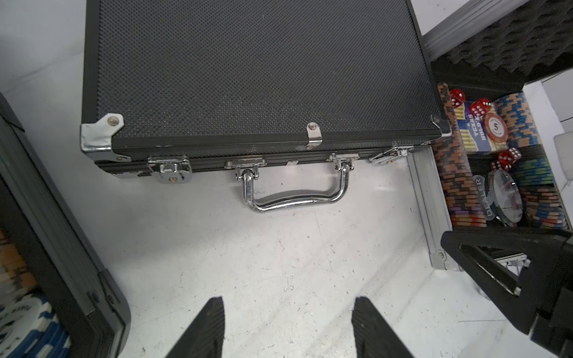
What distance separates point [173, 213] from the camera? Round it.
roughly 19 centimetres

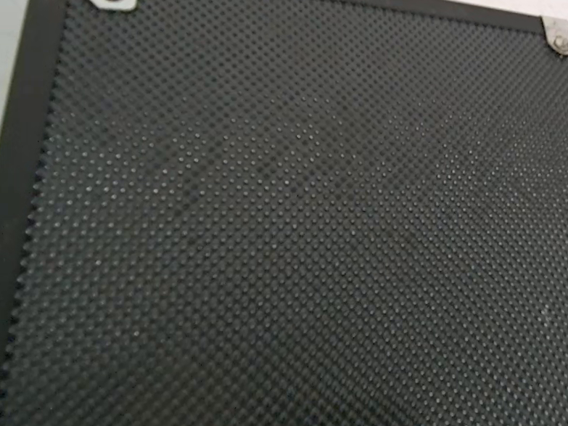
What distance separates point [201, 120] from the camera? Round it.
roughly 12 centimetres

